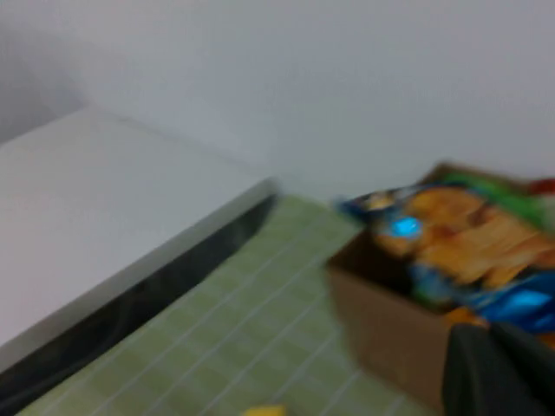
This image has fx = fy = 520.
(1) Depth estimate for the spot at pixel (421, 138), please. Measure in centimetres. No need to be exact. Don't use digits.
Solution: fifty-seven centimetres
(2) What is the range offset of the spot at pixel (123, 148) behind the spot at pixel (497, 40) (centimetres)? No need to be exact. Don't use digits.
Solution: fifty-seven centimetres
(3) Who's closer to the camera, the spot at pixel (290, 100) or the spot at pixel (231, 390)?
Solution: the spot at pixel (231, 390)
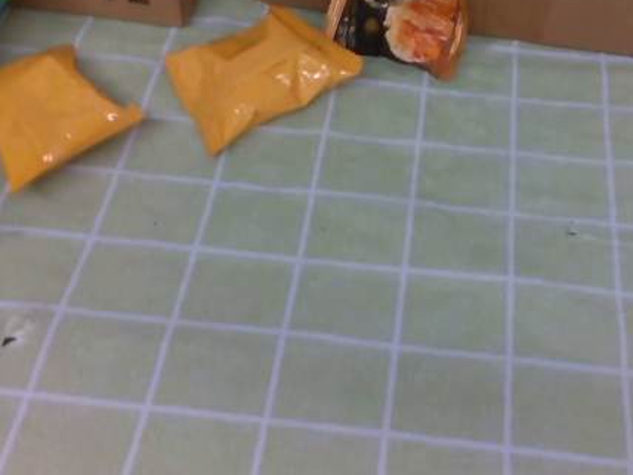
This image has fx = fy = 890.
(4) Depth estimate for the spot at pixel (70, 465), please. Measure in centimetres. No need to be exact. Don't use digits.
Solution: thirty-five centimetres
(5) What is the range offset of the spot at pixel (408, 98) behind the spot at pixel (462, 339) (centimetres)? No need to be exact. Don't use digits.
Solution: nine centimetres
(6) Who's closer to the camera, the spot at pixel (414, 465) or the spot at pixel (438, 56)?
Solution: the spot at pixel (414, 465)
